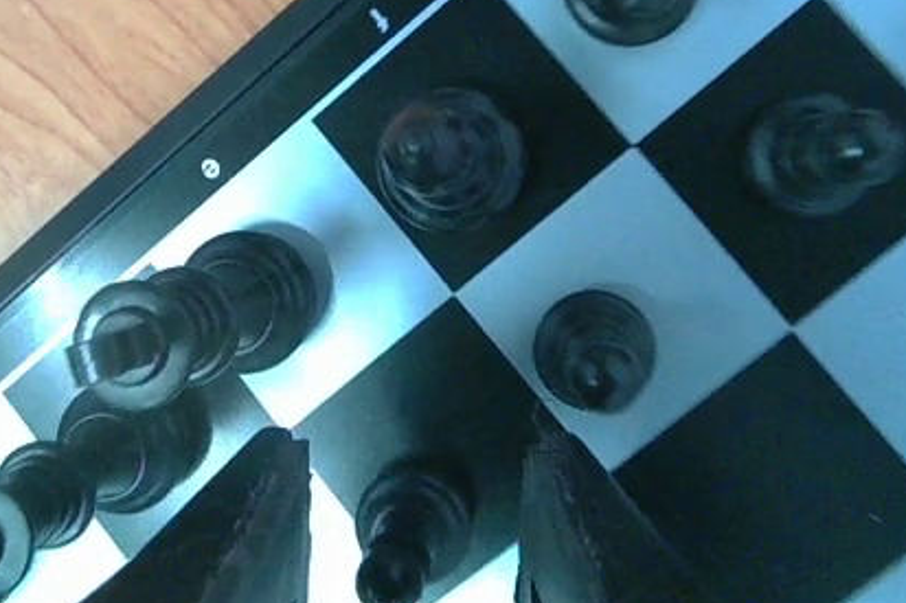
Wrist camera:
What's the range from the camera to the black pawn @ [417, 529]? Roughly is fine. Tell me briefly.
Somewhere near 4 in.
wrist camera: gripper needs up or down to point at the black pawn @ [417, 529]? Tell me briefly.
The gripper should go down.
